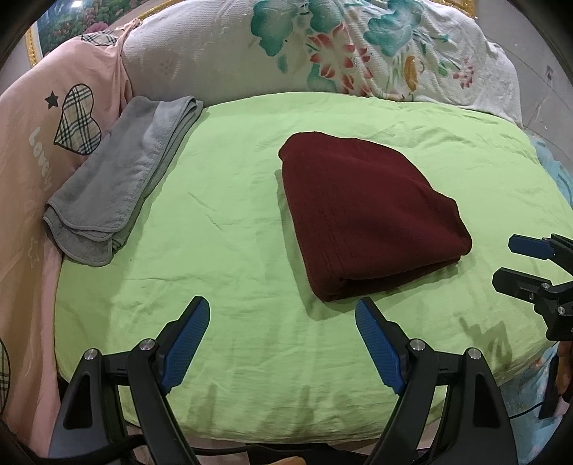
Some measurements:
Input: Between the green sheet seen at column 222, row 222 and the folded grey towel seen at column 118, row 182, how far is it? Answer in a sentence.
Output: Measured point to point, the folded grey towel seen at column 118, row 182 and the green sheet seen at column 222, row 222 are 10.5 inches apart.
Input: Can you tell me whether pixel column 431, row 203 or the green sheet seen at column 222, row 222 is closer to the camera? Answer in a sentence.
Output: Pixel column 431, row 203 and the green sheet seen at column 222, row 222 differ in depth, and the closer of them is pixel column 431, row 203.
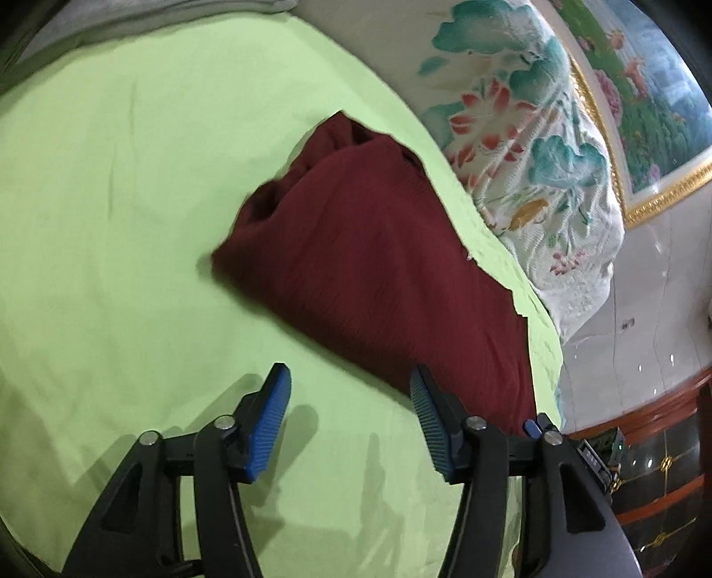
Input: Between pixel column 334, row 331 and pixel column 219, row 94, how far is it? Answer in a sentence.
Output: Measured point to point, pixel column 219, row 94 and pixel column 334, row 331 are 8.4 inches apart.
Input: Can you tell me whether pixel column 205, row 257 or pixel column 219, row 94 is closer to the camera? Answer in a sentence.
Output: Pixel column 205, row 257 and pixel column 219, row 94 differ in depth, and the closer of them is pixel column 205, row 257.
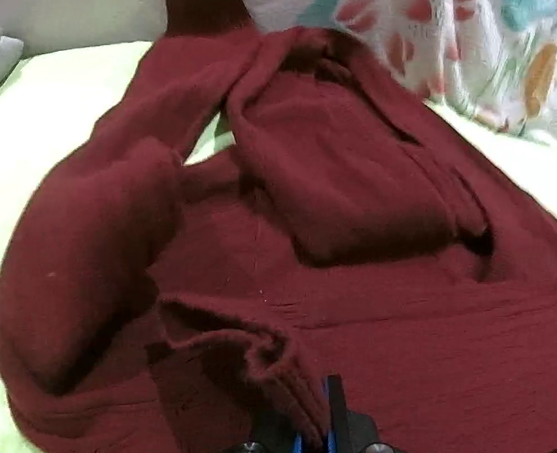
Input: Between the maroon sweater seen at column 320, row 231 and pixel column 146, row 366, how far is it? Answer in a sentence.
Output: Measured point to point, pixel column 146, row 366 and the maroon sweater seen at column 320, row 231 are 4.5 inches apart.
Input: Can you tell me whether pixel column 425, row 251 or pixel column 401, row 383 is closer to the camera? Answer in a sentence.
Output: Pixel column 425, row 251 and pixel column 401, row 383 differ in depth, and the closer of them is pixel column 401, row 383.
